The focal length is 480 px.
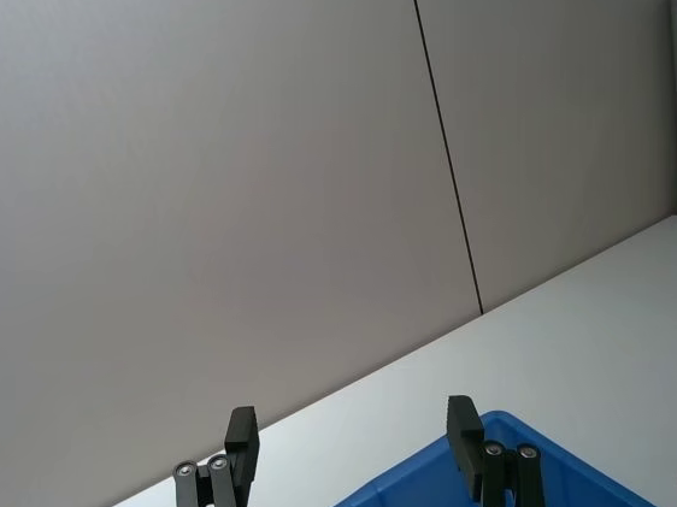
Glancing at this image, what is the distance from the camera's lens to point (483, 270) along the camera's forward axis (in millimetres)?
684

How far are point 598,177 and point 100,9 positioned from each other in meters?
0.70

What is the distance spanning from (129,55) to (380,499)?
0.46m

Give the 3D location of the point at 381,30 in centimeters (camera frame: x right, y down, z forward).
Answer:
(5.0, -26.2, 56.1)

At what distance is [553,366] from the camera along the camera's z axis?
539 mm

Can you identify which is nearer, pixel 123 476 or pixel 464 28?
pixel 123 476

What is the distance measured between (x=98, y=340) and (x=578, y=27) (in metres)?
0.73

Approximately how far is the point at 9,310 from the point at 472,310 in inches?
22.38

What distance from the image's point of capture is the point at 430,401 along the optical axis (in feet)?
1.77

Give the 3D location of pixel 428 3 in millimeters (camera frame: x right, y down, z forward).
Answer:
(108, -303, 576)

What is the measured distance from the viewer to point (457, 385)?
553 mm

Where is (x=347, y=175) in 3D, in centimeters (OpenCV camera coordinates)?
(1.1, -9.4, 57.4)

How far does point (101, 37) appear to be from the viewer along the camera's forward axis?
1.464 ft

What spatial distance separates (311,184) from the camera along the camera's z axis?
1.828ft

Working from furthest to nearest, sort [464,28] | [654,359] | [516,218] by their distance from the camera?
[516,218]
[464,28]
[654,359]

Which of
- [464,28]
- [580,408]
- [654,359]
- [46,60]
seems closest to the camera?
[46,60]

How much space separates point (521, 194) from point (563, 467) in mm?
436

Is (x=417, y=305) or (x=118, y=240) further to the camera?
(x=417, y=305)

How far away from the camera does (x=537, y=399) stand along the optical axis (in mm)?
498

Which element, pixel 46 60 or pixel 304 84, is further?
pixel 304 84

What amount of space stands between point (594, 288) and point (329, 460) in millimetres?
442

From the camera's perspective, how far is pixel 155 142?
18.93 inches

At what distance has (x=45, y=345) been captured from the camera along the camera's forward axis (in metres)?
0.47
